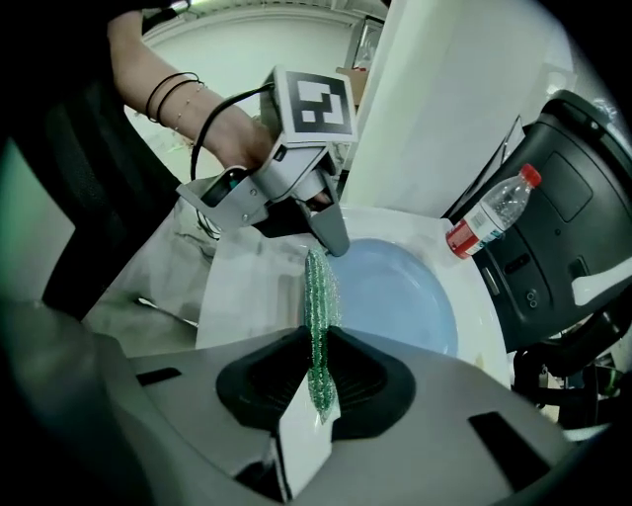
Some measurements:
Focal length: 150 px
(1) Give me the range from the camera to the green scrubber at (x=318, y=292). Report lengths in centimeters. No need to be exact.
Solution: About 12 centimeters.
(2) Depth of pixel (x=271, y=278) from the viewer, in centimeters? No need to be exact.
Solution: About 19 centimeters.
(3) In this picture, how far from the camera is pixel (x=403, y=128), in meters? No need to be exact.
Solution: About 0.20 meters.
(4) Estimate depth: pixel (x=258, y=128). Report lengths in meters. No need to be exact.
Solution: About 0.10 meters.
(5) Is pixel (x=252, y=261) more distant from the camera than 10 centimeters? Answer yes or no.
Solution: Yes.
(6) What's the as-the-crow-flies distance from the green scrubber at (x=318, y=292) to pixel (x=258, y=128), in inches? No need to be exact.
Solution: About 6 inches.
